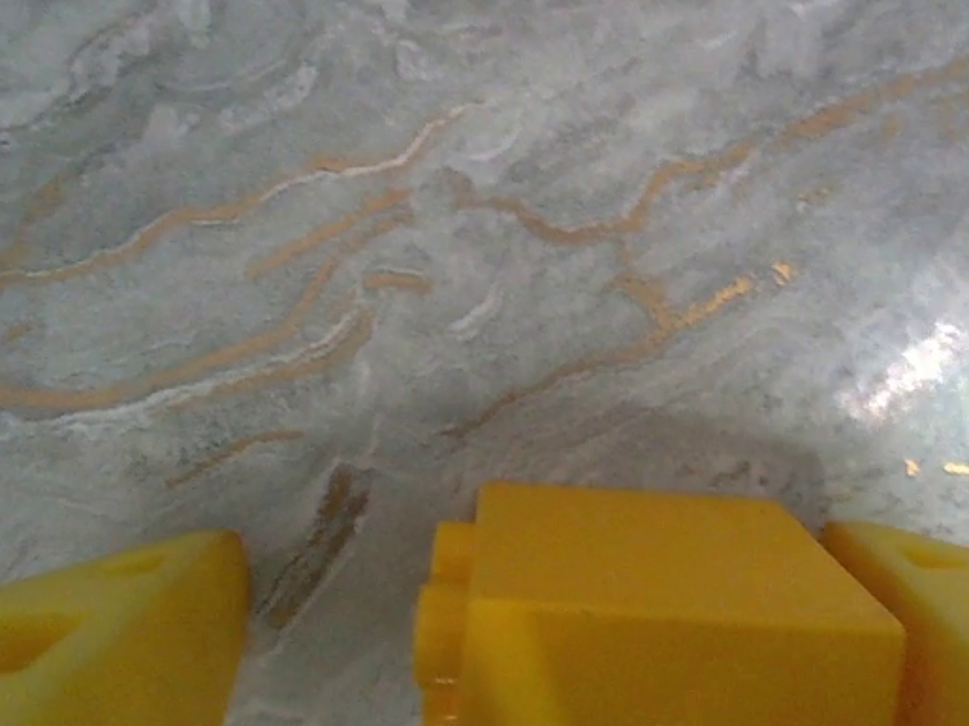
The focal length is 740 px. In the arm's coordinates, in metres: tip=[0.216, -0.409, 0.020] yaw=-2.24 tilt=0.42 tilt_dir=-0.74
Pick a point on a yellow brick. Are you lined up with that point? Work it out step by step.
Yellow brick: pixel (659, 608)
Where the gripper would land: (527, 566)
Gap right in the picture ≈ 0.011 m
Gap up in the picture ≈ 0.009 m (as if seen from straight overhead; perspective puts the point's pixel below the landing spot)
Picture right, in the arm's axes = (cos(yaw), sin(yaw)) = (cos(-2.24), sin(-2.24)) = (-0.620, -0.784)
Picture up, in the arm's axes = (-sin(yaw), cos(yaw)) = (0.784, -0.620)
Move = gap right × picture right + gap up × picture up = 0.011 × (-0.620, -0.784) + 0.009 × (0.784, -0.620) = (0.000, -0.014) m
New position = tip + move = (0.216, -0.409) + (0.000, -0.014) = (0.216, -0.423) m
Distance to move = √(0.000² + (-0.014)²) = 0.014 m
Lined up (within 0.02 m)? 0.014 < 0.02, so yes
